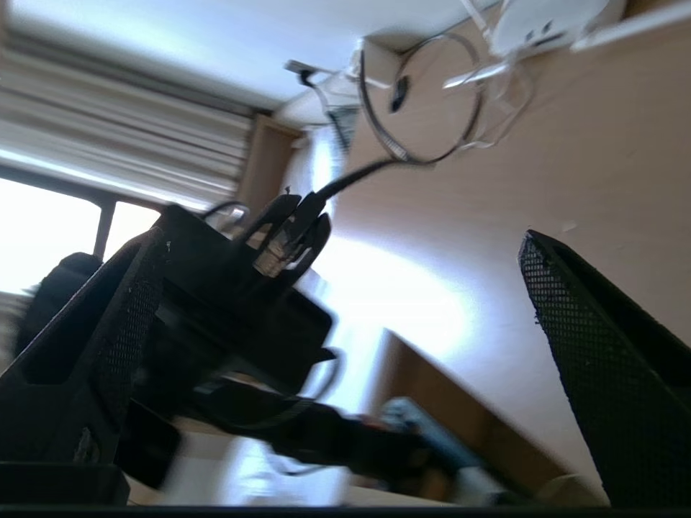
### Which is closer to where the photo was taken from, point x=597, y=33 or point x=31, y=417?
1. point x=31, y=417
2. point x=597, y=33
1

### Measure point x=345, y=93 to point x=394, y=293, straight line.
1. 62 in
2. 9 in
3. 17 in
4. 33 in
4

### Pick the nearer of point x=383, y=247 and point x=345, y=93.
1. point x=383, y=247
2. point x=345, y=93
1

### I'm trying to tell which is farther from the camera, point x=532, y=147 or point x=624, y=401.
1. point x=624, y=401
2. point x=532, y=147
2

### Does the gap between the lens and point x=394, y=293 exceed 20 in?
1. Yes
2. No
1

